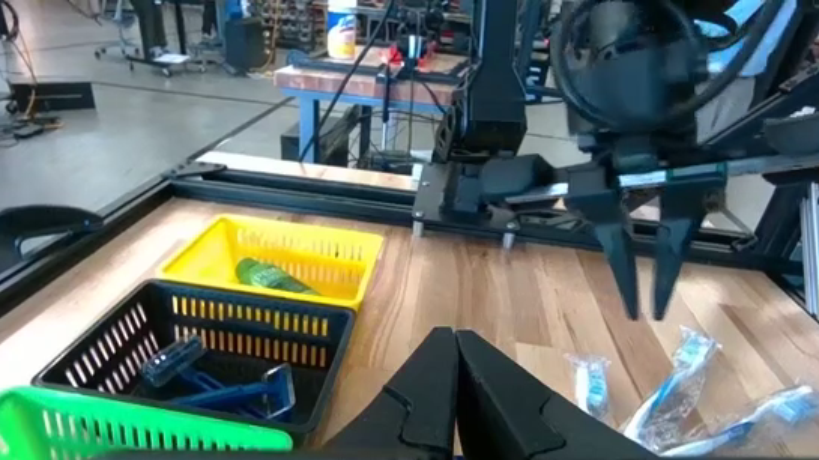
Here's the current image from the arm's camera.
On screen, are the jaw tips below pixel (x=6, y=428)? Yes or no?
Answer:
no
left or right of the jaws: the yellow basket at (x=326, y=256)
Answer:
left
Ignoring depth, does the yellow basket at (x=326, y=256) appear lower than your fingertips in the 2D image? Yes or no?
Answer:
no
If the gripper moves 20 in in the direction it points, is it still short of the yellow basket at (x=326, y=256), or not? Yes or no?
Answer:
no
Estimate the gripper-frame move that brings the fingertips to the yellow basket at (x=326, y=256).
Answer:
left by 3.4 in, then down by 3.2 in, then forward by 13.1 in
